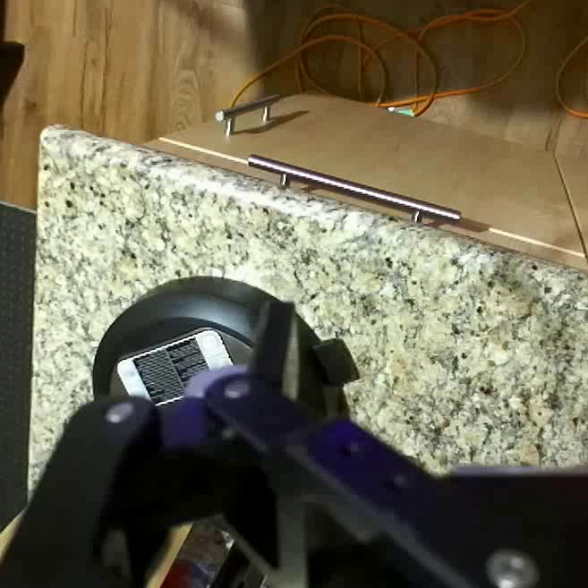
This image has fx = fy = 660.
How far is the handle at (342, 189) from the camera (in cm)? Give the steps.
Real size ≈ 19.5 cm
Edge pixels: (248, 164), (453, 220)
Apparent size = √((453 - 248)² + (220 - 164)²) = 213 px
Distance from the camera = focal length · real size / apparent size = 660 · 19.5 / 213 = 60.4 cm
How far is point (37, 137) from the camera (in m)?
1.522
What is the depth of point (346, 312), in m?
0.541
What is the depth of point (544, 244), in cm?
62.7
